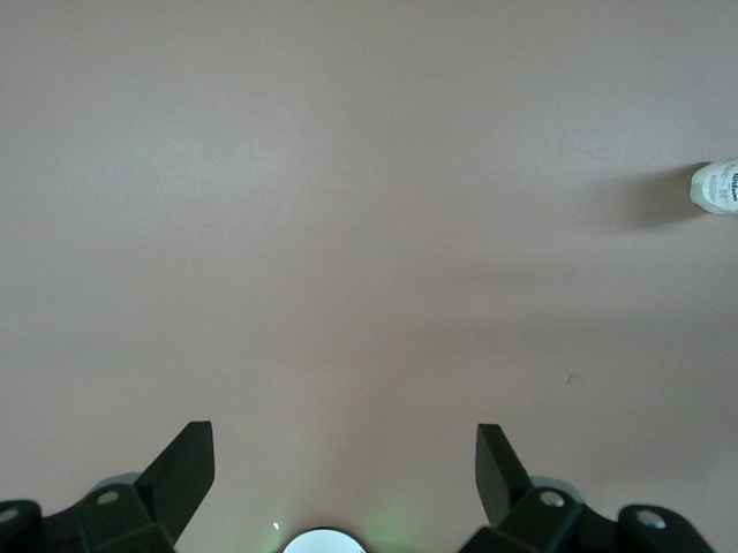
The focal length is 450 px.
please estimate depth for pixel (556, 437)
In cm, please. Depth: 70.1 cm.
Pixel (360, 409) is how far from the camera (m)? The depth is 0.688 m.
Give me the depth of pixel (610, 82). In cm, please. Somewhere near 61.5 cm.
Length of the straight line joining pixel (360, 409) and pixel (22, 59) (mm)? Close to 677 mm.
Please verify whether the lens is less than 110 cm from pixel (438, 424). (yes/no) yes
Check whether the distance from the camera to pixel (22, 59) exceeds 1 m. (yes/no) no
